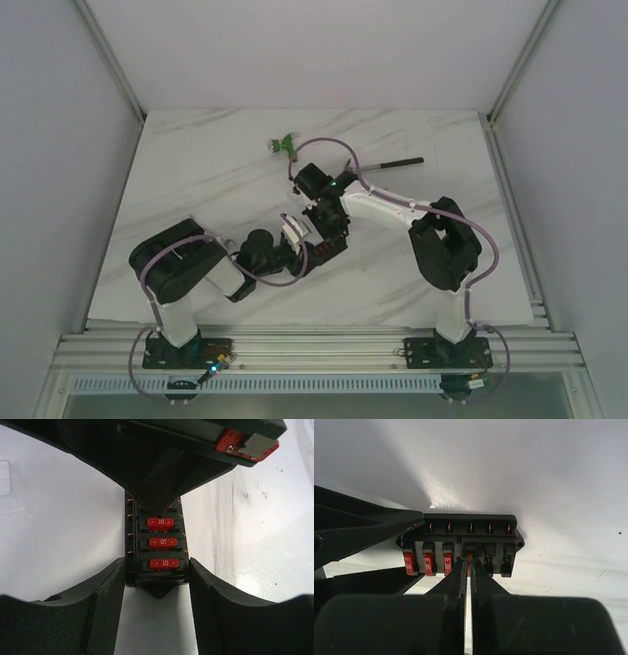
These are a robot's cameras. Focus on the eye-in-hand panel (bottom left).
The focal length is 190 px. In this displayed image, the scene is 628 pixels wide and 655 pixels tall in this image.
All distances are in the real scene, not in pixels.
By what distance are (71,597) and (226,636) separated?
0.189 ft

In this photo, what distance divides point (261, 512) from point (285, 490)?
49mm

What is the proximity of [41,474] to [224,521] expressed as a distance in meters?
0.187

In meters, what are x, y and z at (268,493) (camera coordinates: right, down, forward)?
(0.125, -0.050, 0.214)

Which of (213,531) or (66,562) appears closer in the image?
(66,562)

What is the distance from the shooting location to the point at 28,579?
149 millimetres

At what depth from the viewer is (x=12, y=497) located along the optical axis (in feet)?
0.566

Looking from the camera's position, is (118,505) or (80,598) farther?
(118,505)

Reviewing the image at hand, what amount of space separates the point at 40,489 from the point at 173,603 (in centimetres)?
16.1

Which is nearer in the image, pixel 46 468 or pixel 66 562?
pixel 66 562

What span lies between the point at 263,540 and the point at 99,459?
6.75 inches

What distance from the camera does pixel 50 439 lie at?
67mm

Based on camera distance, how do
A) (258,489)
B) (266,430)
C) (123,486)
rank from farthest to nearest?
(258,489)
(123,486)
(266,430)

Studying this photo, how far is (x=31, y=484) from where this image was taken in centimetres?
18.1

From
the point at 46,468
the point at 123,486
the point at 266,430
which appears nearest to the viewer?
the point at 266,430

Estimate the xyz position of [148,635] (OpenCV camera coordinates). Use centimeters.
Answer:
(-0.6, 7.4, 14.5)

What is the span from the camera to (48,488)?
18.1 centimetres

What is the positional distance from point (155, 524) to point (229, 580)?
0.085 metres

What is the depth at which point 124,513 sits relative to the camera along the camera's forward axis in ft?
0.598

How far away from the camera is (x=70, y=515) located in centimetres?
17.4

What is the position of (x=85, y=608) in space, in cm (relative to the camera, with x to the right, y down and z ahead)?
(-2.5, 2.5, 6.7)

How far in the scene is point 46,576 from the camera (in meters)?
0.152

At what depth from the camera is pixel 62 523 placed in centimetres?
17.0
